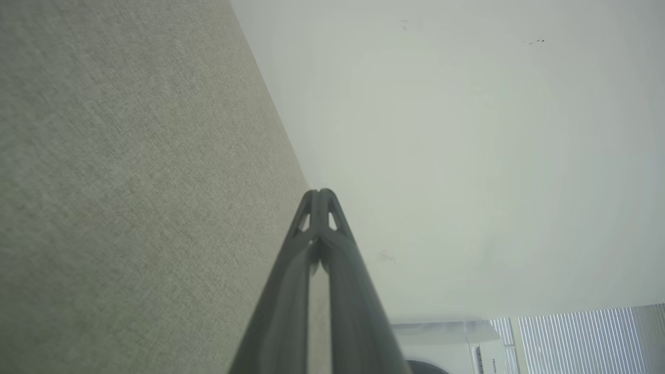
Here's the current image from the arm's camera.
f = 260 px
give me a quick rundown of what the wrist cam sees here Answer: Grey gripper fingers come up from the bottom centre with their tips close together, and nothing is visibly held. A beige textured surface fills the left side and a plain pale wall takes up most of the right. At the bottom right there's a white machine with a dark rounded part, next to window blinds.
Is point (x=385, y=22) set back farther from the camera than point (x=448, y=109)? Answer in JSON. Answer: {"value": false}
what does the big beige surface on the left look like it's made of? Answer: It looks like a woven fabric or a fabric-textured covering.
Where along the depth axis is point (x=300, y=72), counting from the camera in centimetres? Answer in JSON. Answer: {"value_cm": 57.3}
Which is nearer to us in this shot, point (x=431, y=342) or the pale wall near (x=468, y=130)? Answer in JSON. Answer: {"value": "pale wall near (x=468, y=130)"}
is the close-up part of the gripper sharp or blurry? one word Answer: Blurry
i need the depth for point (x=431, y=25)
[centimetres] Answer in JSON. Answer: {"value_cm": 50.9}
